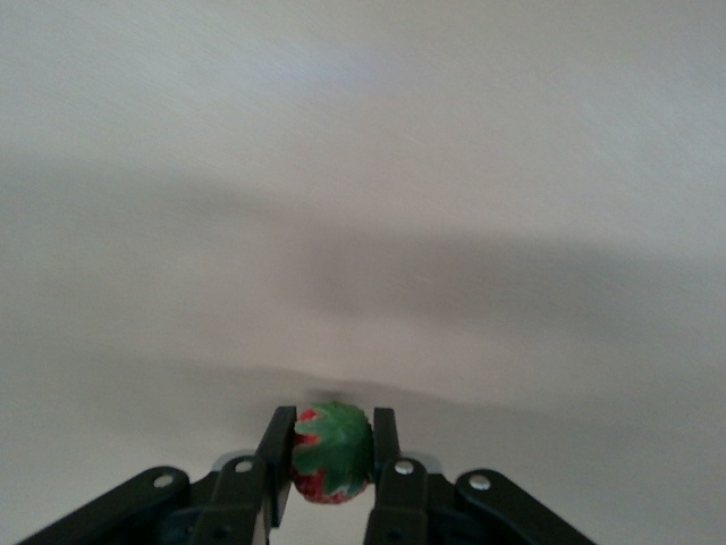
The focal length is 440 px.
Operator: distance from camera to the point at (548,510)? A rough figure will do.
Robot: 10 centimeters
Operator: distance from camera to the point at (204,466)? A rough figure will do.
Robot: 19 centimeters
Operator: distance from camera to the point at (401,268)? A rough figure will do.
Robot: 16 centimeters
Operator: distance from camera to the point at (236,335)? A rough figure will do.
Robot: 17 centimeters
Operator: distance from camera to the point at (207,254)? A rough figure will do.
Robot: 16 centimeters
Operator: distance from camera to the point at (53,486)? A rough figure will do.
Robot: 19 centimeters
